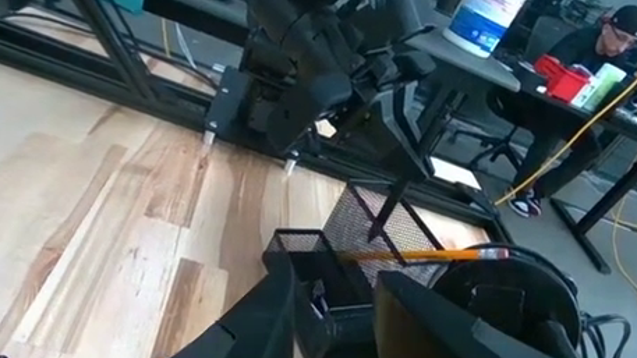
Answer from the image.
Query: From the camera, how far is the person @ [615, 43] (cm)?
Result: 223.4 centimeters
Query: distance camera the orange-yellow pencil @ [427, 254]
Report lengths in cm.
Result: 35.2 centimeters
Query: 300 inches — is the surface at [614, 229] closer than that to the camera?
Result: Yes
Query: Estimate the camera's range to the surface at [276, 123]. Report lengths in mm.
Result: 342 millimeters
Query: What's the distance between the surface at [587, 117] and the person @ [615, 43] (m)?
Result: 0.355 meters
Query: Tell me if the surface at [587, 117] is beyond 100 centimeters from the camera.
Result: Yes
